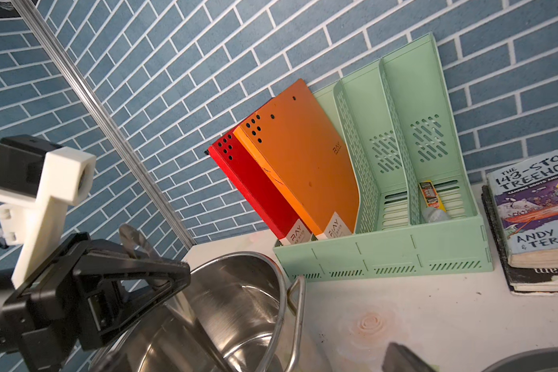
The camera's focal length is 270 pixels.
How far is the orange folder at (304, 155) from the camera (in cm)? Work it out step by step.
Actual size ≈ 26.7 cm
Opposite edges: (266, 104), (355, 223)
Apparent size = √((355 − 266)² + (223 − 104)²) = 149 px
Distance = focal length × actual size ÷ apparent size = 270 × 26.7 ÷ 149 = 48.4 cm
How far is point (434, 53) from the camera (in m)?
0.45
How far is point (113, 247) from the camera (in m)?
0.22
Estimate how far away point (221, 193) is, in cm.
89.4
